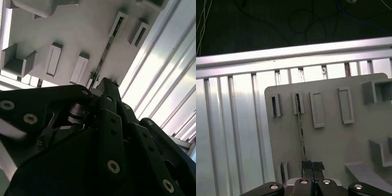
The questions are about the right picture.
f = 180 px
The ribbed metal table seen at x=210, y=137 lies at roughly 30.3 centimetres from the camera.
From where the picture was taken, the grey tray seen at x=337, y=142 is about 29.3 centimetres away.
Measured from the camera, the spot at x=318, y=82 is 29.7 centimetres away.
The spot at x=288, y=104 appears at a camera distance of 29.6 centimetres.
In this image, the depth of the spot at x=330, y=14 is roughly 114.7 centimetres.
With the spot at x=330, y=195 set to zero depth, the spot at x=336, y=79 sits at 19.7 centimetres.
